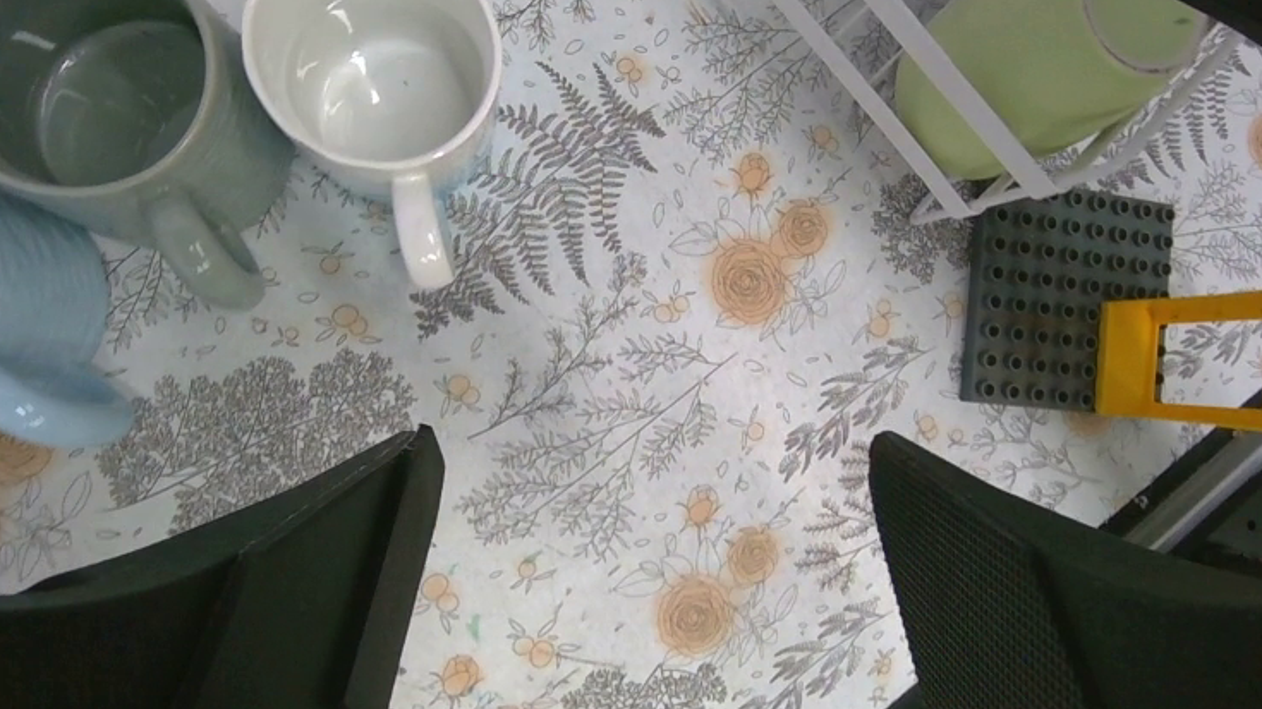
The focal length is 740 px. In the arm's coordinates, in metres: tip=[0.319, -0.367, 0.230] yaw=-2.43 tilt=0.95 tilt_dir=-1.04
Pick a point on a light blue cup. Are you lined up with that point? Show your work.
Light blue cup: at (18, 278)
Spot straight below the gripper: (546, 405)
Gap right in the image ~ -0.192 m
Gap up in the image ~ 0.047 m
Image right, in the arm's axes = (cos(yaw), sin(yaw)) = (cos(-2.43), sin(-2.43)) = (-0.757, -0.653)
Image up, in the arm's axes = (-sin(yaw), cos(yaw)) = (0.653, -0.757)
Move = gap right * image right + gap up * image up = -0.192 * (-0.757, -0.653) + 0.047 * (0.653, -0.757) = (0.176, 0.090) m
Goal = tip + move = (0.319, -0.367) + (0.176, 0.090) = (0.495, -0.277) m
Length of the move = sqrt(0.176**2 + 0.090**2) = 0.198 m
Lined up (within 0.02 m)? 0.198 >= 0.02, so no
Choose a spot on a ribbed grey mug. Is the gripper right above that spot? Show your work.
Ribbed grey mug: at (93, 105)
Spot straight below the gripper: (546, 405)
Gap right in the image ~ -0.195 m
Gap up in the image ~ 0.129 m
Image right, in the arm's axes = (cos(yaw), sin(yaw)) = (cos(-2.43), sin(-2.43)) = (-0.757, -0.653)
Image up, in the arm's axes = (-sin(yaw), cos(yaw)) = (0.653, -0.757)
Move = gap right * image right + gap up * image up = -0.195 * (-0.757, -0.653) + 0.129 * (0.653, -0.757) = (0.232, 0.030) m
Goal = tip + move = (0.319, -0.367) + (0.232, 0.030) = (0.551, -0.337) m
Length of the move = sqrt(0.232**2 + 0.030**2) = 0.234 m
Lined up (within 0.02 m)? 0.234 >= 0.02, so no
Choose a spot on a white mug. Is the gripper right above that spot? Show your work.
White mug: at (371, 36)
Spot straight below the gripper: (546, 405)
Gap right in the image ~ -0.083 m
Gap up in the image ~ 0.170 m
Image right, in the arm's axes = (cos(yaw), sin(yaw)) = (cos(-2.43), sin(-2.43)) = (-0.757, -0.653)
Image up, in the arm's axes = (-sin(yaw), cos(yaw)) = (0.653, -0.757)
Move = gap right * image right + gap up * image up = -0.083 * (-0.757, -0.653) + 0.170 * (0.653, -0.757) = (0.174, -0.074) m
Goal = tip + move = (0.319, -0.367) + (0.174, -0.074) = (0.493, -0.441) m
Length of the move = sqrt(0.174**2 + (-0.074)**2) = 0.189 m
Lined up (within 0.02 m)? 0.189 >= 0.02, so no
